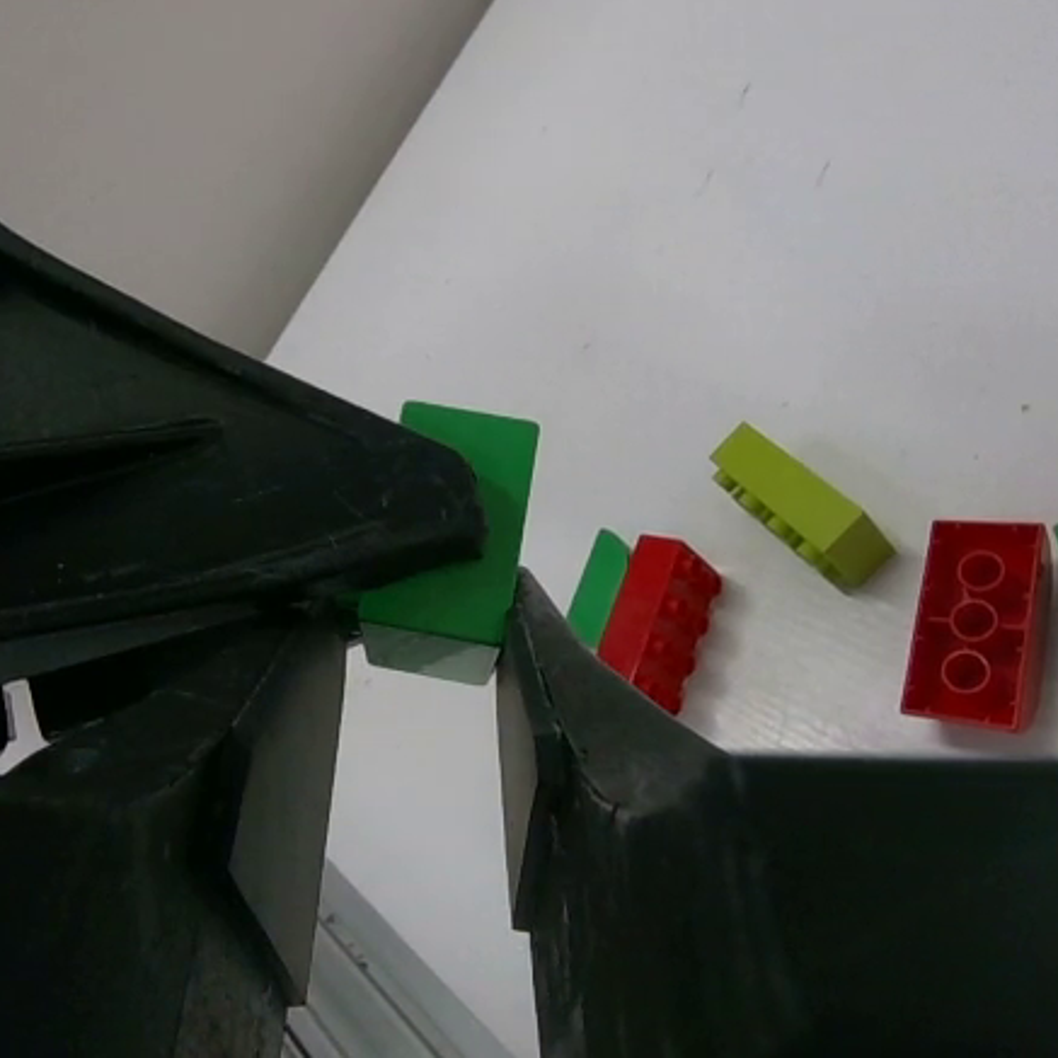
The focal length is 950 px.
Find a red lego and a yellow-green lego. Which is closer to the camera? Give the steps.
Red lego: pixel (974, 618), depth ≈ 28.3 cm
Yellow-green lego: pixel (800, 507), depth ≈ 32.3 cm
Comparison: 28.3 < 32.3
Closer to the camera: red lego
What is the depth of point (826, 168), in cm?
43.1
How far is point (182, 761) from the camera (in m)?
0.08
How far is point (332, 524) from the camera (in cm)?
11.8
